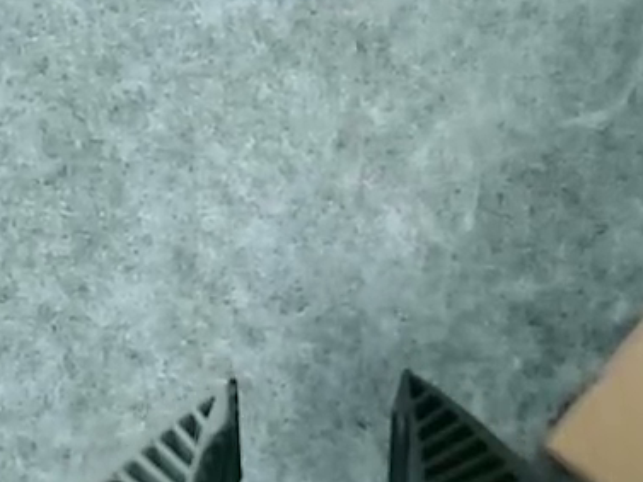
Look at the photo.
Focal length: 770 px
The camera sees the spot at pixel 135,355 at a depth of 159 millimetres.
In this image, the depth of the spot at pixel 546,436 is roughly 144 millimetres.
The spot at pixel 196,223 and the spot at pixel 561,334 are 79 millimetres apart.
